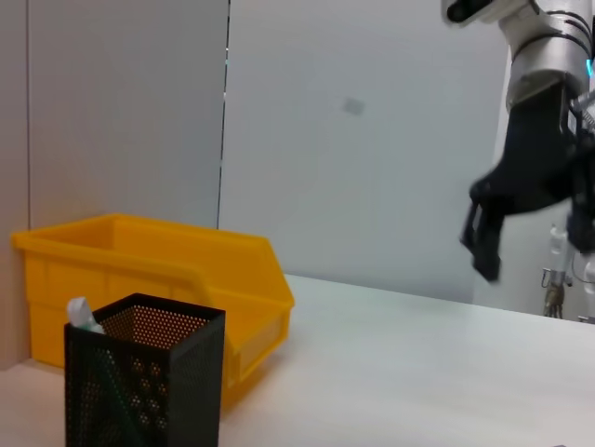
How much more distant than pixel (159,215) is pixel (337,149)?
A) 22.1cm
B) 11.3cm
B) 11.3cm
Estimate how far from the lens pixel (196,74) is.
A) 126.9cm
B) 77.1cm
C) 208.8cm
B) 77.1cm
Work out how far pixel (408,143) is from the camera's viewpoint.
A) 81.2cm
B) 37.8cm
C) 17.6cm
A) 81.2cm
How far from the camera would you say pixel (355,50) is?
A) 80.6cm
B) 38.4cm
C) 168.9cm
A) 80.6cm
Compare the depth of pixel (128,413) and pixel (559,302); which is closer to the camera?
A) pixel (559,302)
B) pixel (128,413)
B) pixel (128,413)
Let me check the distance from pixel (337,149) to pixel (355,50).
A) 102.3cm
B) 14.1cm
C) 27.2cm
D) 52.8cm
B) 14.1cm
